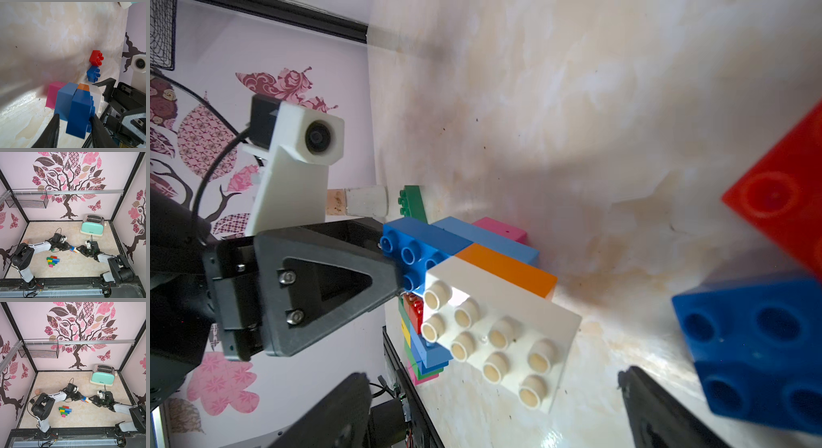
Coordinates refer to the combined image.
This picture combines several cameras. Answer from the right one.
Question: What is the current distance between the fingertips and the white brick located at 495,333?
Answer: 0.7 inches from the fingertips.

